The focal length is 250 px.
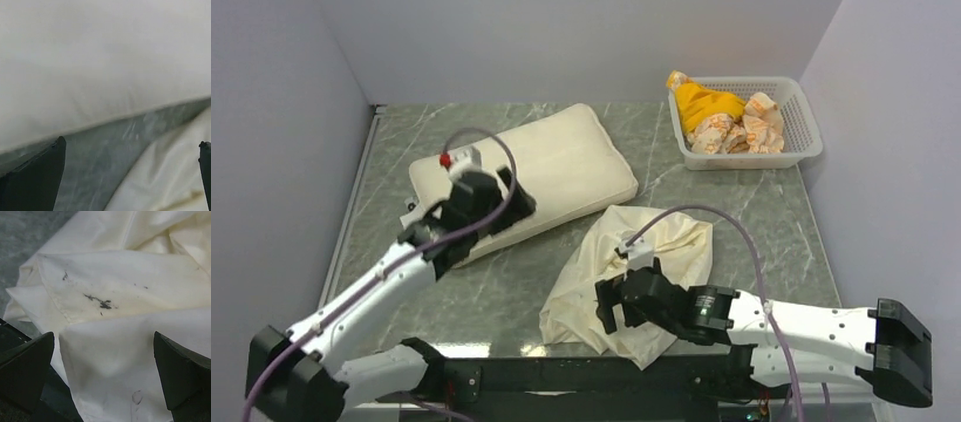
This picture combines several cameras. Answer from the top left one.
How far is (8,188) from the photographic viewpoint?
0.301 ft

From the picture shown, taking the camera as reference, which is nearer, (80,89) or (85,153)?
(80,89)

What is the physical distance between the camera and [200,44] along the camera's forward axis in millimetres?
280

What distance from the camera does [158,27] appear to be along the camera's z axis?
0.849ft

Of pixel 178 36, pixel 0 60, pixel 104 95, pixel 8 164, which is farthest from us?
pixel 178 36

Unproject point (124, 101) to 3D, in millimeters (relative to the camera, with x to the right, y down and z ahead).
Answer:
(19, -3, 243)

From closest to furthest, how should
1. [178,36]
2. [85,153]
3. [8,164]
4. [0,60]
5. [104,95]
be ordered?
[8,164] → [0,60] → [104,95] → [178,36] → [85,153]

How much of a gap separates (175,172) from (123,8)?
21.5 centimetres

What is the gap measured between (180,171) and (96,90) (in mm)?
178

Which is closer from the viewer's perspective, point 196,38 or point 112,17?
point 112,17

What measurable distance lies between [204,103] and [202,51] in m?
0.14

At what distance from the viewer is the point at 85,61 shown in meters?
0.23

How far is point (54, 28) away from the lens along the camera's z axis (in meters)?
0.22

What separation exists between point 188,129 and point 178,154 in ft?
0.12

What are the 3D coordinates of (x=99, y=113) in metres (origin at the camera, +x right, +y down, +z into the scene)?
(-0.005, 0.007, 0.235)

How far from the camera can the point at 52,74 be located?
21.9cm

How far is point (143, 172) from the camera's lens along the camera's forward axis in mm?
332

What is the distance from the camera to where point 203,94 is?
28.5 centimetres

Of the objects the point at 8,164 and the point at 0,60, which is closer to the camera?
the point at 8,164

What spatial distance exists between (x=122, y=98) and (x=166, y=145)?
5.11 inches

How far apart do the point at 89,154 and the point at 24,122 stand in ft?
0.40

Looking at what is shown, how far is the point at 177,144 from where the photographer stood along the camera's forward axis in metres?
0.32

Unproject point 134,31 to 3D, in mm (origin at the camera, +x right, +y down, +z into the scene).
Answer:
(29, -73, 248)
